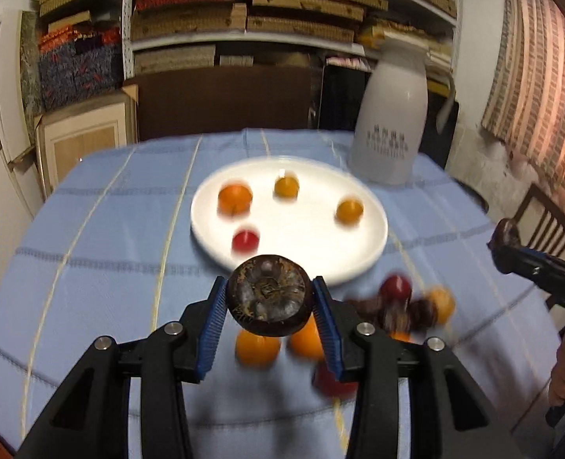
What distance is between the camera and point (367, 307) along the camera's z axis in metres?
0.205

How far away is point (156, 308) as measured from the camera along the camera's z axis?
0.214 m

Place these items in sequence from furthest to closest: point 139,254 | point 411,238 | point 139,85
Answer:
point 139,85
point 411,238
point 139,254

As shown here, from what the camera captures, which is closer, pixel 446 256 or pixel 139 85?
pixel 446 256

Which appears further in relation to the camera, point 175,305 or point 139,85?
point 139,85

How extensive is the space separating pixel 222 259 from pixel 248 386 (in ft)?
0.401

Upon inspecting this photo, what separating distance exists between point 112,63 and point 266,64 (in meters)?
0.788

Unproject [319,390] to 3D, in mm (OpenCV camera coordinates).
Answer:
(34, 139, 174)

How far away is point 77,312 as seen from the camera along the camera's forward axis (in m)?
0.183

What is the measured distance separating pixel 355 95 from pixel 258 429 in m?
1.310

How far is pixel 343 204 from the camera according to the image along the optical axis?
1.047ft

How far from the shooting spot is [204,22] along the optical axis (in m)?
0.719

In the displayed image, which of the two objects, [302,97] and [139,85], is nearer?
[139,85]

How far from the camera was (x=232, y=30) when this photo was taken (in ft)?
2.583

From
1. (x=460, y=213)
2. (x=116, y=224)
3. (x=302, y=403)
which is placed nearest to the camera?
(x=302, y=403)

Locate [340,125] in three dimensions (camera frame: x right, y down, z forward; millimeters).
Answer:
(310, -545, 1162)

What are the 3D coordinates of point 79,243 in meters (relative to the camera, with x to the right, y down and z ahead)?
(-0.286, 0.022, 0.252)

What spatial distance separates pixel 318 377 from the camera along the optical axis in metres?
0.165

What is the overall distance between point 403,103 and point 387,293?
1.066 ft

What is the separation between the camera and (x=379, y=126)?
0.386 meters

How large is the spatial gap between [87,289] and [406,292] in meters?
0.359

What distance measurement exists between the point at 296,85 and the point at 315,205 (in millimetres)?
921

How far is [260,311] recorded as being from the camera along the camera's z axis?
10.0cm
